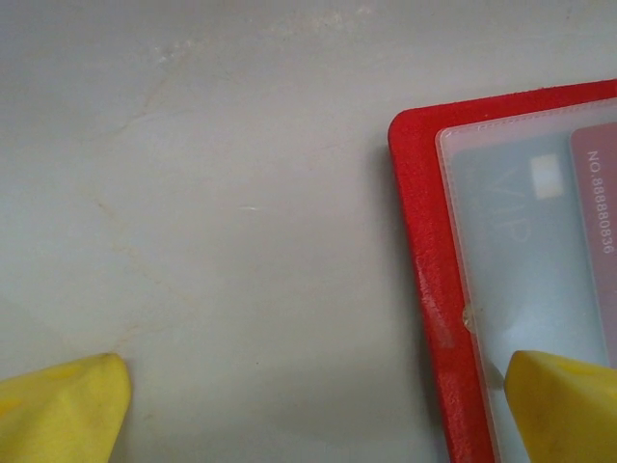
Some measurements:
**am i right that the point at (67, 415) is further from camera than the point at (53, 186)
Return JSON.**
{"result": false}

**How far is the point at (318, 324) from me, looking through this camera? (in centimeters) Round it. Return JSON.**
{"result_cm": 10}

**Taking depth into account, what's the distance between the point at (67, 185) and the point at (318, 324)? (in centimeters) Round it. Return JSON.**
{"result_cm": 7}

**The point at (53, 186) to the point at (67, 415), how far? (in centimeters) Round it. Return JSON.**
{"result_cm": 5}

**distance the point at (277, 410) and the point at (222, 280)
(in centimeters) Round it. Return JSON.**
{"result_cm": 4}

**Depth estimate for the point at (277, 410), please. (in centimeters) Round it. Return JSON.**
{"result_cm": 10}

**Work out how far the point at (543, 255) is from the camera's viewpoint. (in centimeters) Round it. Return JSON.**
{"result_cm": 10}

